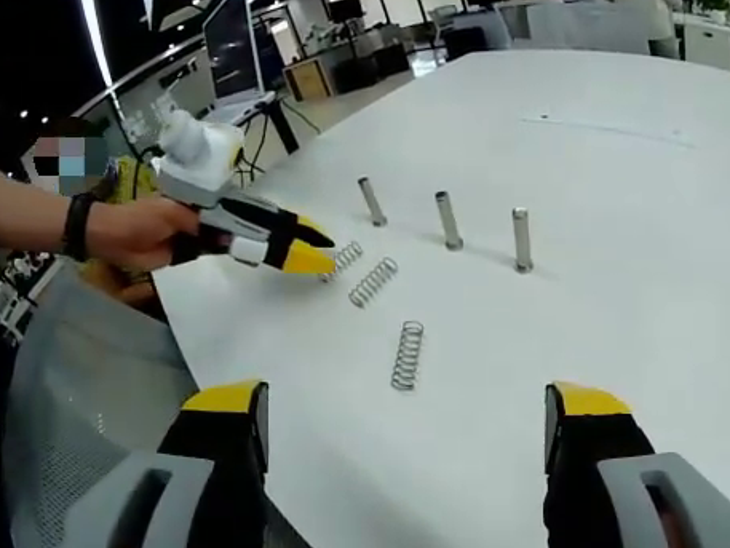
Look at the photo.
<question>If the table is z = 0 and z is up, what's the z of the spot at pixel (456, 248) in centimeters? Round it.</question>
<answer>0 cm.</answer>
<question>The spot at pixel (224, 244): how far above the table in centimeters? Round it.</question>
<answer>9 cm.</answer>
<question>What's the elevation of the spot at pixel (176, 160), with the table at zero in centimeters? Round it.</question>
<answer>18 cm.</answer>
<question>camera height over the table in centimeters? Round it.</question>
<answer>21 cm.</answer>
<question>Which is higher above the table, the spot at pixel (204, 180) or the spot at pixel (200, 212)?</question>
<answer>The spot at pixel (204, 180).</answer>
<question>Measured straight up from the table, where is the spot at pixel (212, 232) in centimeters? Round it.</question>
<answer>11 cm.</answer>
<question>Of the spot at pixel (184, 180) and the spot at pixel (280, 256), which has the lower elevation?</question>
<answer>The spot at pixel (280, 256).</answer>
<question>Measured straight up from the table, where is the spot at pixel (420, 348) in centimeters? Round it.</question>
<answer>0 cm.</answer>
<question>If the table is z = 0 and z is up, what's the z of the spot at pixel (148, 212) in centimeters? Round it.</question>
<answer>15 cm.</answer>
